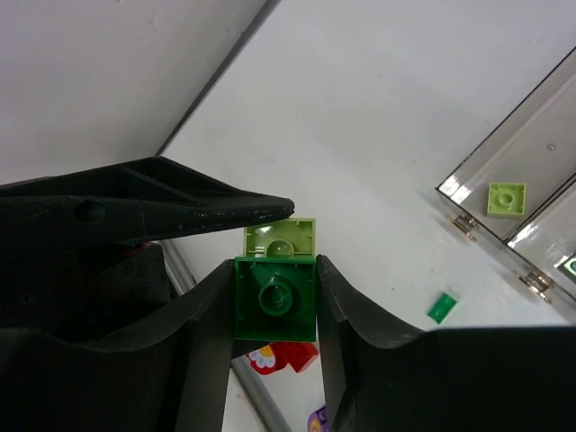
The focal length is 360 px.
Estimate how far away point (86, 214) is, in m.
0.125
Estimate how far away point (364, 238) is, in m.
0.442
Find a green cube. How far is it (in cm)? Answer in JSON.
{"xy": [274, 287], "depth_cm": 13.9}
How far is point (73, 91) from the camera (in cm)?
57.8
